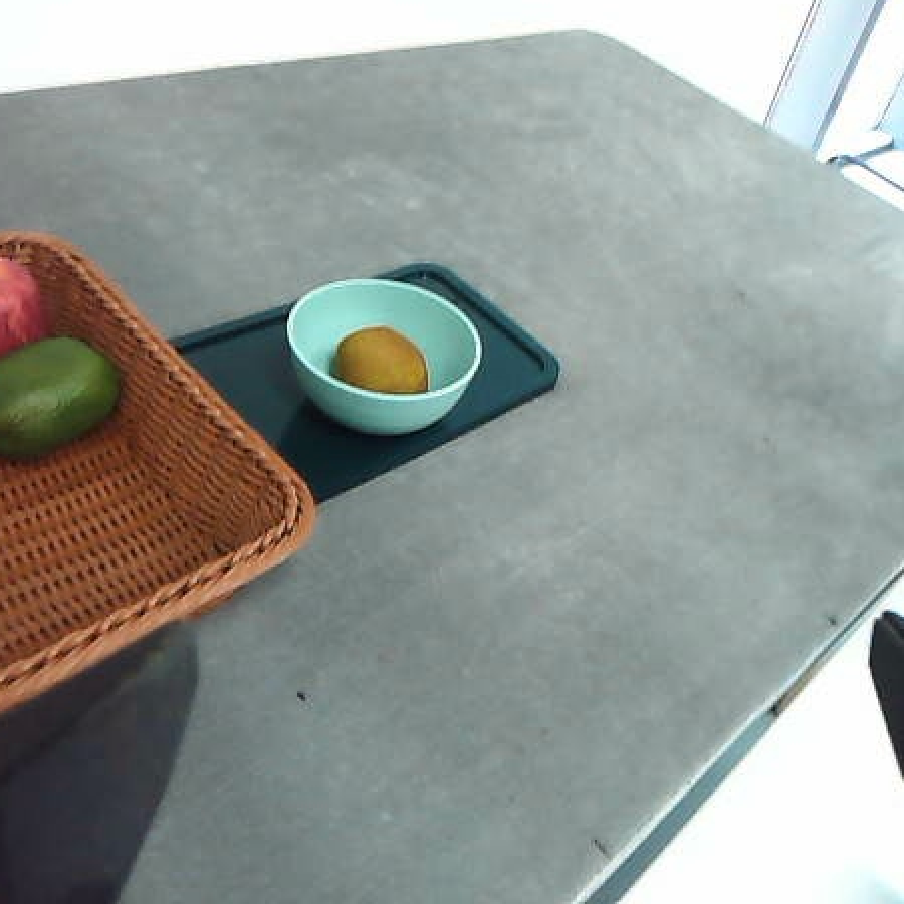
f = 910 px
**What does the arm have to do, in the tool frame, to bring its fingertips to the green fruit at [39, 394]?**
25.5cm left, 7.9cm down, 33.8cm forward

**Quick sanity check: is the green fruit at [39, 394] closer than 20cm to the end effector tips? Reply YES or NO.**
NO

